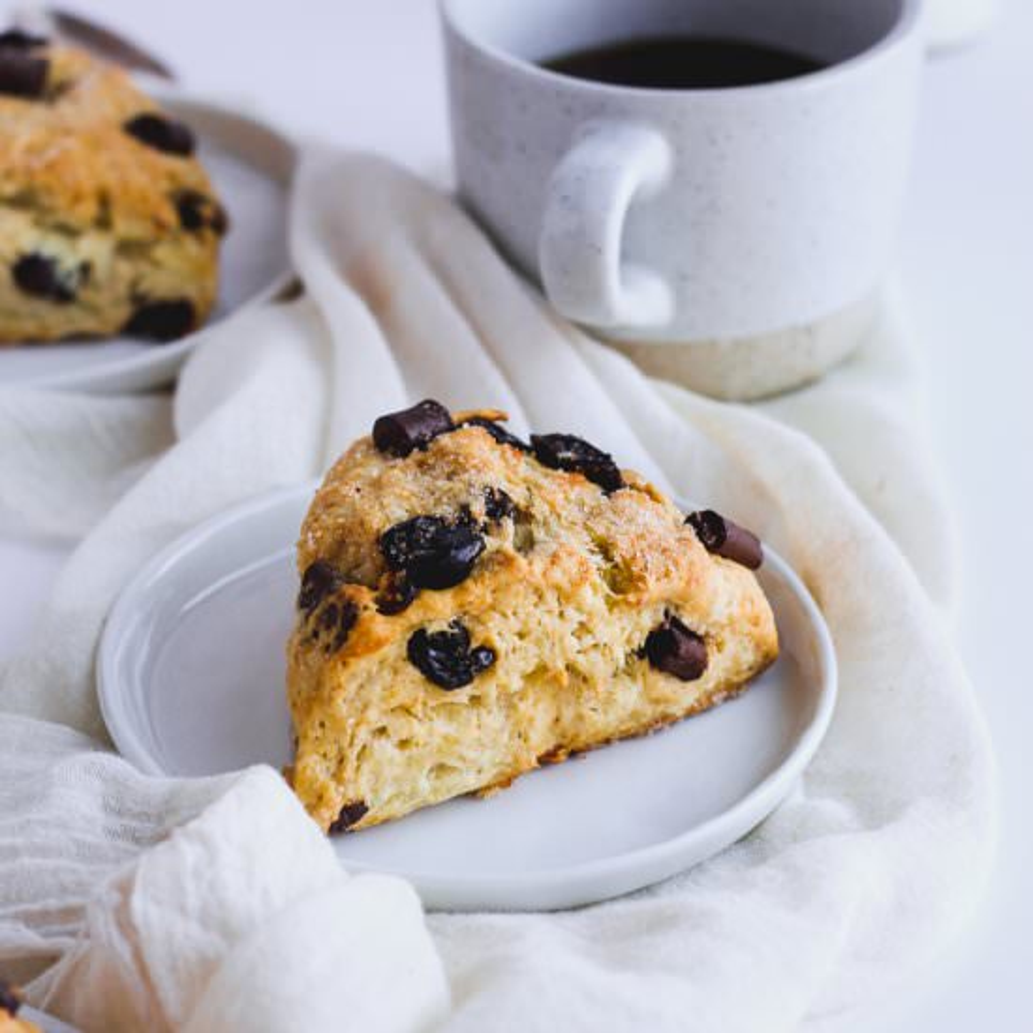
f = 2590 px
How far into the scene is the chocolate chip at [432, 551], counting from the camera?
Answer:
49.3 centimeters.
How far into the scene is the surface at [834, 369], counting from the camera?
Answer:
64.8 centimeters.
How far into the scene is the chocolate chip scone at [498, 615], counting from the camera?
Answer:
49.4 centimeters.
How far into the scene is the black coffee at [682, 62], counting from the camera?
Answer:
65.1 centimeters.
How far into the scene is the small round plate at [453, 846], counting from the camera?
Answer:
48.9 centimeters.
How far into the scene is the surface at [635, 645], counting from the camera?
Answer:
51.1 centimeters.
